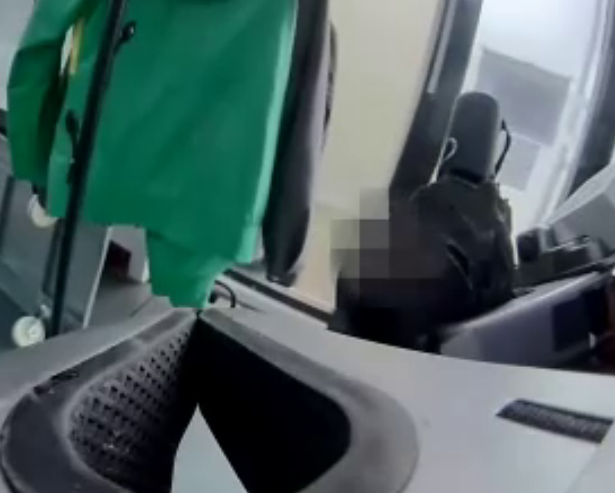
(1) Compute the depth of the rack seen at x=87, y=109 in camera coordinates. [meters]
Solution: 0.382 m
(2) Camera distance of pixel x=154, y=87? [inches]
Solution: 18.8 in
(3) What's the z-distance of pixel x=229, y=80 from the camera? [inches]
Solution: 19.4 in
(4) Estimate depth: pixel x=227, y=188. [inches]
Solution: 21.7 in
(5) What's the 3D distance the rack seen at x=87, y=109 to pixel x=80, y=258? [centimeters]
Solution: 85.1 cm
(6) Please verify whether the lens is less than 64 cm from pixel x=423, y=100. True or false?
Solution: False
